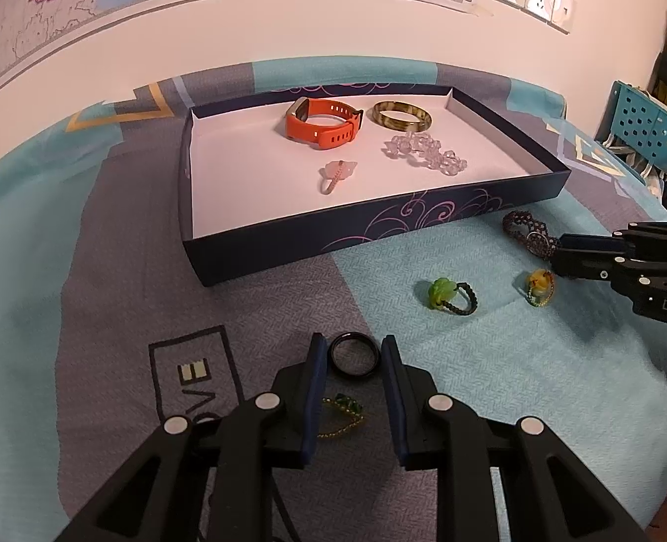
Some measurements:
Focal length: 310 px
- what depth is point column 504, row 389 at
Tell me briefly.
- Somewhere near 12 cm.
- How far is point column 171, row 351 from where the picture was taken? Tell me briefly.
- Approximately 12 cm.
- Report the depth value at point column 278, row 426. Tell me briefly.
- Around 7 cm.
- What's the z-distance of point column 325, row 460 from the camera? Tell me briefly.
- Around 10 cm.
